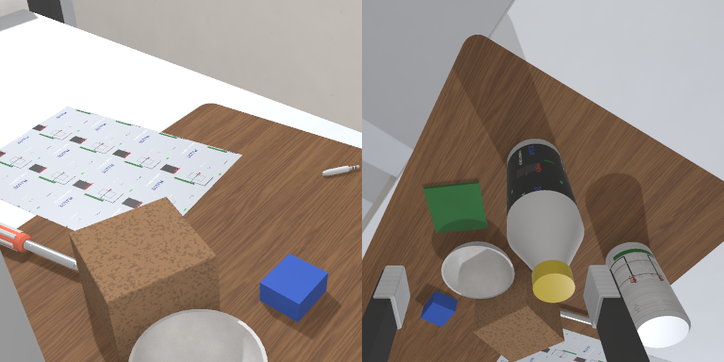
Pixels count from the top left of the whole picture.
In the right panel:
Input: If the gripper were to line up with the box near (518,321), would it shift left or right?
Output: Right
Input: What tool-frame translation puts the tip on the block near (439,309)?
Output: Left by 9.0 centimeters, down by 30.6 centimeters, forward by 22.7 centimeters
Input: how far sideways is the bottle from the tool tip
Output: Right by 3.8 centimeters
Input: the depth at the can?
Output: 37.4 centimeters
